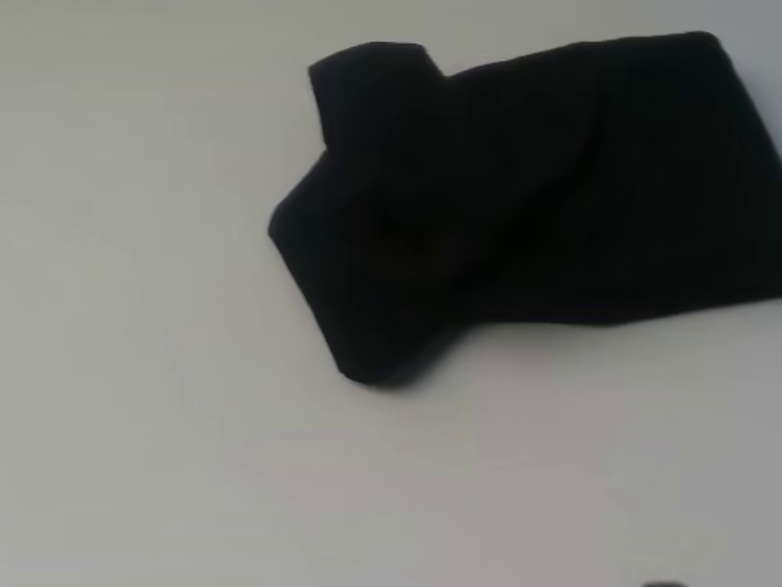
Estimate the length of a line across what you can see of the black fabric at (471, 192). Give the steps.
Real span ≈ 25.2 cm
Opposite edges: (271, 236), (763, 128)
Apparent span = √((763 − 271)² + (236 − 128)²) = 504 px
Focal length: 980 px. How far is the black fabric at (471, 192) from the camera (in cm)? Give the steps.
Distance from the camera = focal length × real span / apparent span = 980 × 25.2 / 504 = 49.0 cm
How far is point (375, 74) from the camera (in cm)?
50.9
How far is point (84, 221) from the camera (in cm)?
51.0
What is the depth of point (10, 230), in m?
0.506
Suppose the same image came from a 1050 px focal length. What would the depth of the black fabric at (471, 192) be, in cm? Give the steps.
Distance from the camera = focal length × real span / apparent span = 1050 × 25.2 / 504 = 52.5 cm
